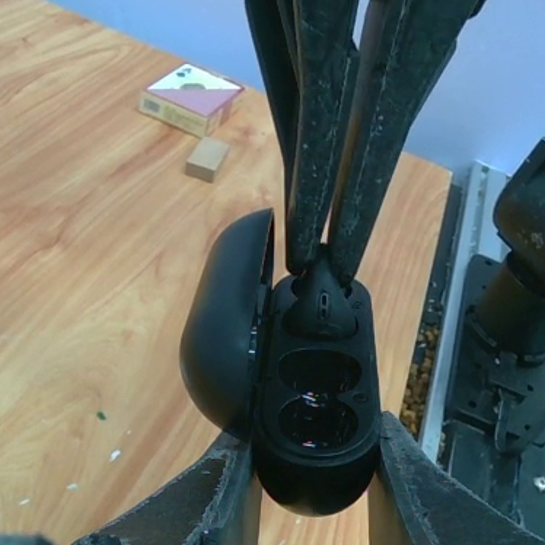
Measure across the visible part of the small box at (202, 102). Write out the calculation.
Actual size ≈ 7.1 cm
Edge pixels: (154, 83), (229, 114)
Size in pixels = √((229 - 154)² + (114 - 83)²) = 81 px
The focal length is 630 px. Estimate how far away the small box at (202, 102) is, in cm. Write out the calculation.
Depth = focal length × actual size / size in pixels = 630 × 7.1 / 81 = 55.2 cm
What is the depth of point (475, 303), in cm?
47.7
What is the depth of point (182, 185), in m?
0.501
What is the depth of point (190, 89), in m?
0.580
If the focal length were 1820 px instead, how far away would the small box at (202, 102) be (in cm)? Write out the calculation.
Depth = focal length × actual size / size in pixels = 1820 × 7.1 / 81 = 159.5 cm
